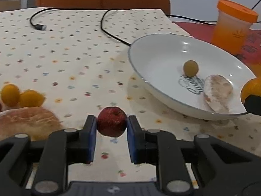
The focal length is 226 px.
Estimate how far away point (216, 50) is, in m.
0.369
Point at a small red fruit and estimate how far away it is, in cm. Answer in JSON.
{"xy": [112, 121], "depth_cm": 14.2}
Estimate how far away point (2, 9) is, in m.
1.455
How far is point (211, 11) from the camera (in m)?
1.076
